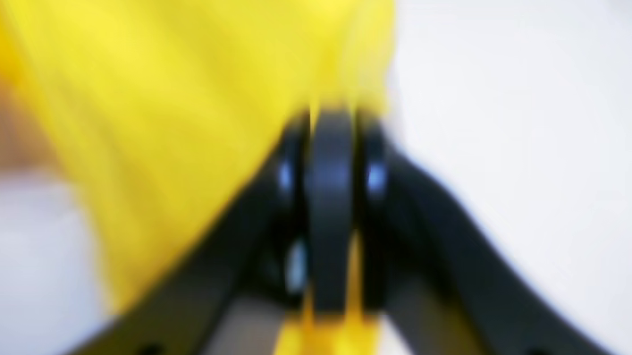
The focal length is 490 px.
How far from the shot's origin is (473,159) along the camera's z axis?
0.302 m

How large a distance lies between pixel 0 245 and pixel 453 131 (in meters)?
0.286

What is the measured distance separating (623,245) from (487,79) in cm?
13.1

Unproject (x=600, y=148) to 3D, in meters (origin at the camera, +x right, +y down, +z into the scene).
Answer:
(0.178, -0.018, 0.296)

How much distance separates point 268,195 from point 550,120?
0.269m

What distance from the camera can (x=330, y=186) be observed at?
0.301 ft

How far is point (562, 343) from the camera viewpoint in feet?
0.192

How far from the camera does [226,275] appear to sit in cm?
7.3

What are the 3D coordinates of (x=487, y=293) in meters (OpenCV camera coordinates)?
(0.024, 0.016, 0.066)

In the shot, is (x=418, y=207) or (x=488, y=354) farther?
(x=418, y=207)

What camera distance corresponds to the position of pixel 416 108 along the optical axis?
313 mm

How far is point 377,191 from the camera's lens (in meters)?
0.093

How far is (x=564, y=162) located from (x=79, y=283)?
30.4cm

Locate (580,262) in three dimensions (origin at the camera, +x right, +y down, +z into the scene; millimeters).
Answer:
(158, 51, 283)

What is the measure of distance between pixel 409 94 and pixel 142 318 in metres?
0.273

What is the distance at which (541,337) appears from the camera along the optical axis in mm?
59

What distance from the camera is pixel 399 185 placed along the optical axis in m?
0.091

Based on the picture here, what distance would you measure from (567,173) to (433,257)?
0.857 feet

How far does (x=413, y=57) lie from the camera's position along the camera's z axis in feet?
1.047
